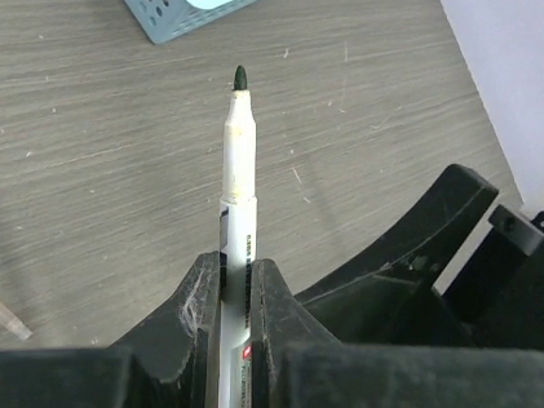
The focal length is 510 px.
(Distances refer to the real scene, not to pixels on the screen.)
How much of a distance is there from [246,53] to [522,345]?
0.41m

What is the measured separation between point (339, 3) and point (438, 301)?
0.51 metres

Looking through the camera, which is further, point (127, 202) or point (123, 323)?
point (127, 202)

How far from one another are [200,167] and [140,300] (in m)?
0.13

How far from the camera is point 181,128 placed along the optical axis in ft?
1.46

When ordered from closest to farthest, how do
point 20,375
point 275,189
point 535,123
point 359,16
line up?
1. point 20,375
2. point 275,189
3. point 359,16
4. point 535,123

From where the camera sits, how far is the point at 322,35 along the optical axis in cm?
58.4

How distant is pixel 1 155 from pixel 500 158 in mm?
641

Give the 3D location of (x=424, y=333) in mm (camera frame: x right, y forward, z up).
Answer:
(58, 198, -50)

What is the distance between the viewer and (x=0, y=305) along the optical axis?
325mm

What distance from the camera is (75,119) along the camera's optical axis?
392mm

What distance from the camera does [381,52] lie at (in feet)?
2.10

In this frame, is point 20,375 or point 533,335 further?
point 533,335

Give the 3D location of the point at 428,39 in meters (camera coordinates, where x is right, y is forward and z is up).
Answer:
(0.212, 0.705, 0.225)

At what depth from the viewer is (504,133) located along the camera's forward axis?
75.7 centimetres

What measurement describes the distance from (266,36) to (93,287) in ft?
1.04

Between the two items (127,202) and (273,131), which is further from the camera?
(273,131)

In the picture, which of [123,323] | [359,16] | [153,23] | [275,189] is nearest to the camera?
[123,323]

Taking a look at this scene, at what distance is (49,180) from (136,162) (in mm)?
72

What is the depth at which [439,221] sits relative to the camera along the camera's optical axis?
0.19 metres

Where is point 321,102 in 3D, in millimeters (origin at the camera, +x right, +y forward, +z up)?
(52, 555, 110)

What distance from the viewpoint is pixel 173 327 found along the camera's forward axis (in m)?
0.09

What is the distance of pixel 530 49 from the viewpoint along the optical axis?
72.8 centimetres
